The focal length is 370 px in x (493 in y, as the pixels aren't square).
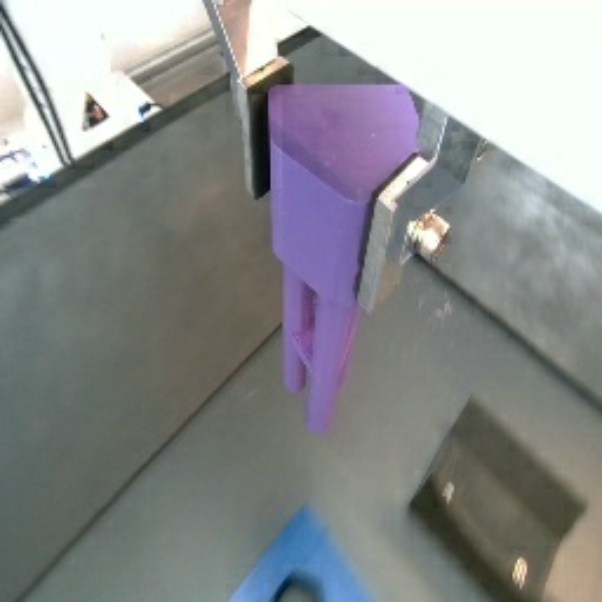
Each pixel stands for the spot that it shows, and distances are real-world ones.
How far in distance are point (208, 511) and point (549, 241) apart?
0.451 metres

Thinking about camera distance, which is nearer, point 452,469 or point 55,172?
point 55,172

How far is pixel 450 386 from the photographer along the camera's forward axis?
1.412ft

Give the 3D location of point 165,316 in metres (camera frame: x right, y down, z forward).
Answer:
(-0.133, 0.010, 0.382)

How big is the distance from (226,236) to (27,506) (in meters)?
0.266

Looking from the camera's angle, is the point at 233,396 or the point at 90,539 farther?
the point at 233,396

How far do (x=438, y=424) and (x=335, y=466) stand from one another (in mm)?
123

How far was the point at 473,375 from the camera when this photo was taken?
438 millimetres

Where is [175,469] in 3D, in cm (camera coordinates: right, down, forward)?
(-12.3, 12.8, 37.9)

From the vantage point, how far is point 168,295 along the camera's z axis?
382mm

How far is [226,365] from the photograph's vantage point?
42.2 centimetres

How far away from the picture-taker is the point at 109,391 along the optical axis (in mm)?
354

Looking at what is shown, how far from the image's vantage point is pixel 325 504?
0.367 metres

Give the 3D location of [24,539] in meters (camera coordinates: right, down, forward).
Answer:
(-0.236, 0.156, 0.320)

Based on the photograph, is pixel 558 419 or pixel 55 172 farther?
pixel 558 419

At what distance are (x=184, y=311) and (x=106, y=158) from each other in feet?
0.439

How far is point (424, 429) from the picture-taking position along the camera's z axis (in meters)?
0.405

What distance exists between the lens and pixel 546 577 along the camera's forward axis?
1.095 feet

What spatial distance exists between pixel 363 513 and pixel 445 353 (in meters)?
0.183

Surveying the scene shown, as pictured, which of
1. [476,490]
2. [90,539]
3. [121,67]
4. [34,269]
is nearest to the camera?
[34,269]

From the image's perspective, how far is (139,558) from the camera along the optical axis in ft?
1.116

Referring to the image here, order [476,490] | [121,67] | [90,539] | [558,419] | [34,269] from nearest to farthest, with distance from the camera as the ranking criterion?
[34,269]
[90,539]
[476,490]
[558,419]
[121,67]

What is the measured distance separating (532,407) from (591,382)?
7.2cm
